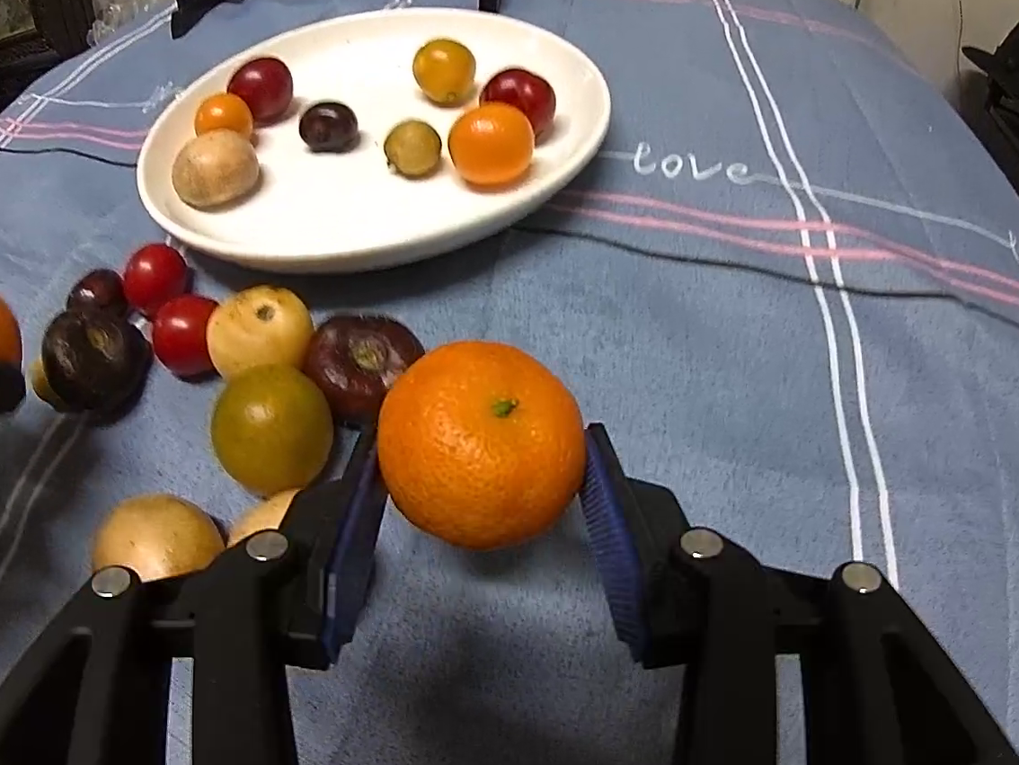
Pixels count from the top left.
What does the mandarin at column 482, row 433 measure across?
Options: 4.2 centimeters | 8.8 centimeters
4.2 centimeters
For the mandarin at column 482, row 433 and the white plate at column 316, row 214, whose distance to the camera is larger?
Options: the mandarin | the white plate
the white plate
